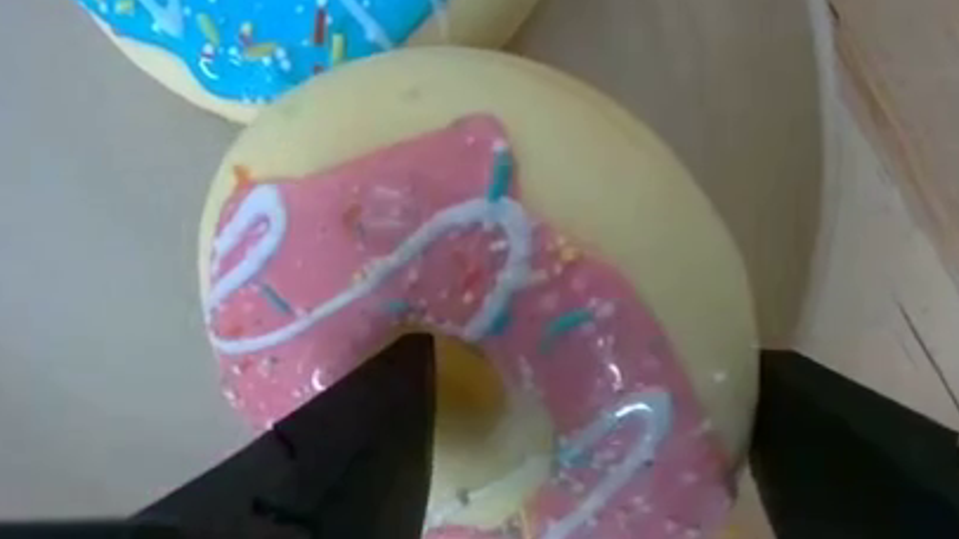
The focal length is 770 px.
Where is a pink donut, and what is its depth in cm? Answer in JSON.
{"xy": [372, 247], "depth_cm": 8.7}
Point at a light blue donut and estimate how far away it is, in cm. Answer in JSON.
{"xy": [272, 5], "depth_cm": 10.7}
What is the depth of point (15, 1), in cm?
13.7
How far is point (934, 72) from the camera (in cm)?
14.5
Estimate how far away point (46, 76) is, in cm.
13.9
